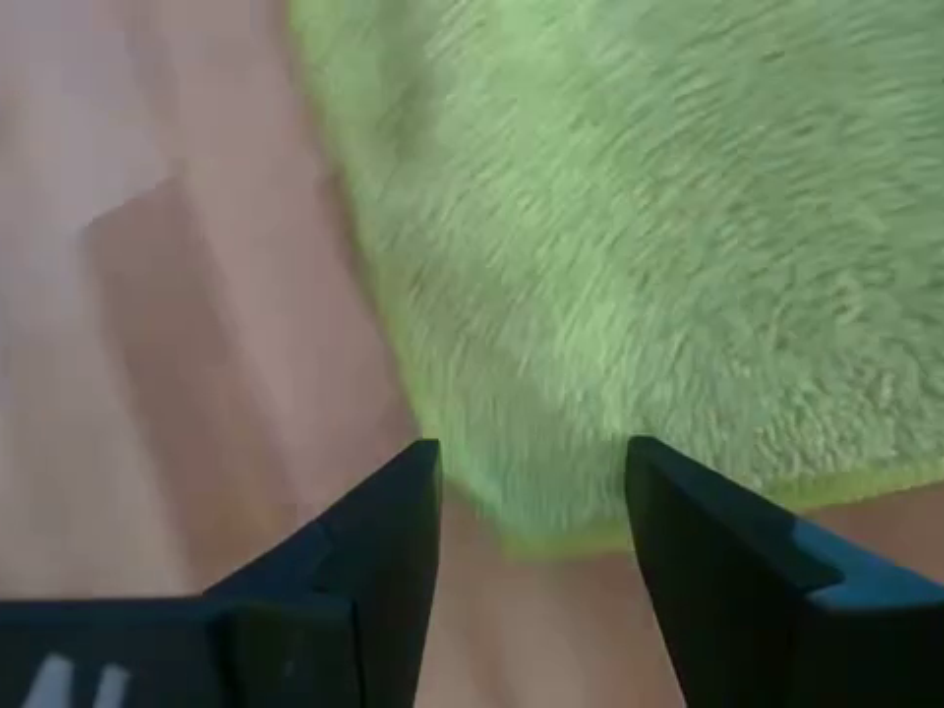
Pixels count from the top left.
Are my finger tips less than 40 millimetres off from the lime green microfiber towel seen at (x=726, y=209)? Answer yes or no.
No.
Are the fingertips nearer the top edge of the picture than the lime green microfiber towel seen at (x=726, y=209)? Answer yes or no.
No.
